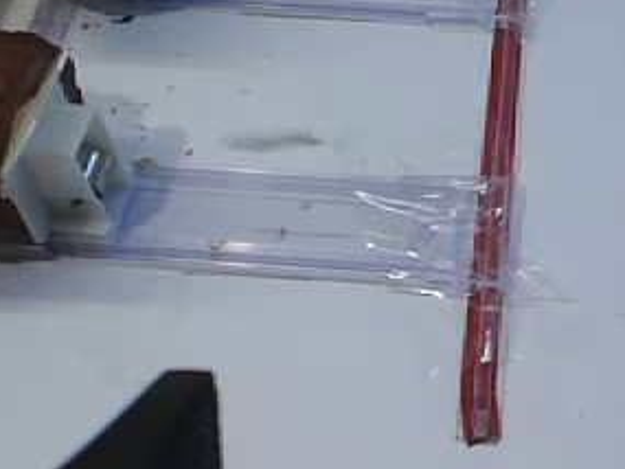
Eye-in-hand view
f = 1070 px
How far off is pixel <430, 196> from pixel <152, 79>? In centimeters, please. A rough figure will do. About 11 centimeters, straight-line.
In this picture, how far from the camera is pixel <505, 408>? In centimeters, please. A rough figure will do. It's 30 centimeters away.
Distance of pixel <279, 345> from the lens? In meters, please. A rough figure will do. 0.32 meters.
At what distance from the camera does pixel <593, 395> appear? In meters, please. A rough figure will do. About 0.30 meters from the camera.
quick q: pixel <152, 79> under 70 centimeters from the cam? Yes.
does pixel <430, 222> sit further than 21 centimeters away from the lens Yes.
